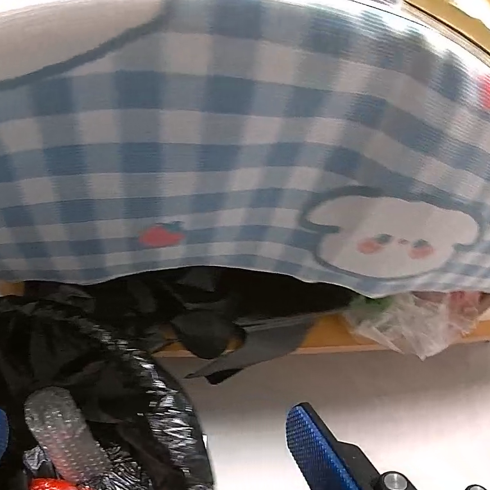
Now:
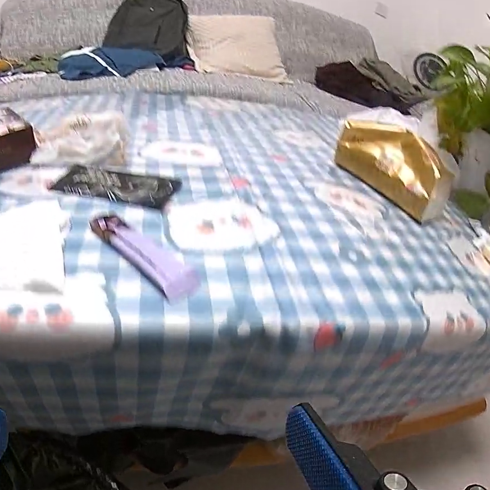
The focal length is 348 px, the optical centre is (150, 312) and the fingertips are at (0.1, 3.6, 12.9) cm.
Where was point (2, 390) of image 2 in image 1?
out of view
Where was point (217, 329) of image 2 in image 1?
[359, 5]
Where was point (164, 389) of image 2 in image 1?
[248, 155]
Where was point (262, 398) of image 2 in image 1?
[395, 199]
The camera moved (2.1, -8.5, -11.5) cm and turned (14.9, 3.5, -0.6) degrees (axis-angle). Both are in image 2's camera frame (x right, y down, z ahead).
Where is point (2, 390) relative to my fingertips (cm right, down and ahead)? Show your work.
Match in image 1: out of view, so can't triangulate
Depth ≈ 24.9 cm
Right of the camera ≈ -11.5 cm
Down from the camera ≈ 6.1 cm
From the fingertips = (right, down, depth) - fingertips = (-11.5, 6.1, 24.9) - (0.1, 3.6, 12.9) = (-11.6, 2.5, 12.0) cm
Between the fingers? no
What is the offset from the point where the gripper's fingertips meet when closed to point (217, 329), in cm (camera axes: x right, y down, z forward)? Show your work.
Match in image 1: (359, 5)
Lens distortion: too large to triangulate
Depth ≈ 20.5 cm
Right of the camera = (x - centre x) · depth / focal length = (217 - 150) · 20.5 / 348 = 3.9 cm
Down from the camera = (y - centre y) · depth / focal length = (329 - 312) · 20.5 / 348 = 1.0 cm
From the fingertips = (right, down, depth) - fingertips = (3.9, 1.0, 20.5) - (0.1, 3.6, 12.9) = (3.8, -2.6, 7.6) cm
Between the fingers? no
